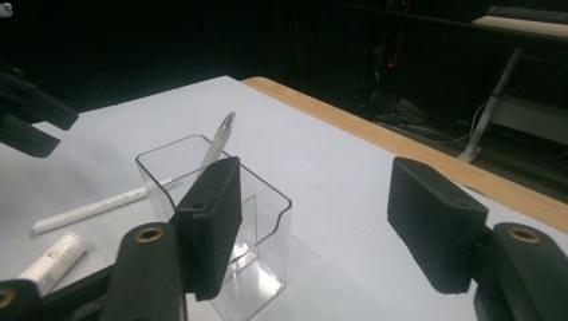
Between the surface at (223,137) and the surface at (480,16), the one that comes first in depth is the surface at (223,137).
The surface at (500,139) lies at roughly 1.80 m from the camera.
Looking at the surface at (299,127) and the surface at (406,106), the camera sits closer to the surface at (299,127).
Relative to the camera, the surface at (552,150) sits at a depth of 1.71 m.
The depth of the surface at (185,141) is 0.26 m.
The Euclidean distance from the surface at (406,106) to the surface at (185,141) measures 2.31 m.
